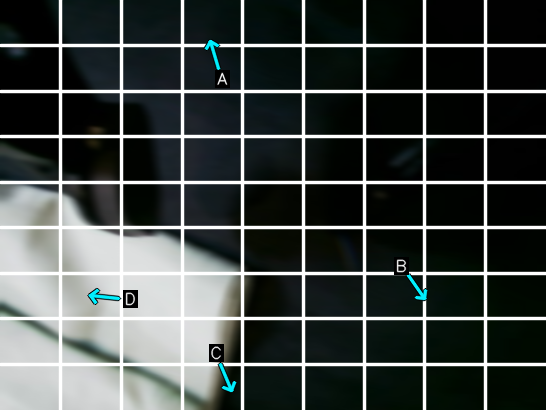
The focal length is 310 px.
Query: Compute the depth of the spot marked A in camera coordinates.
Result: 13.3 cm
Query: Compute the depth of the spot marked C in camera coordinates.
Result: 13.9 cm
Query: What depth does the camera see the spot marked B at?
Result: 13.0 cm
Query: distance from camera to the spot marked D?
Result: 14.3 cm
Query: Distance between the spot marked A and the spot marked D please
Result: 13.0 cm
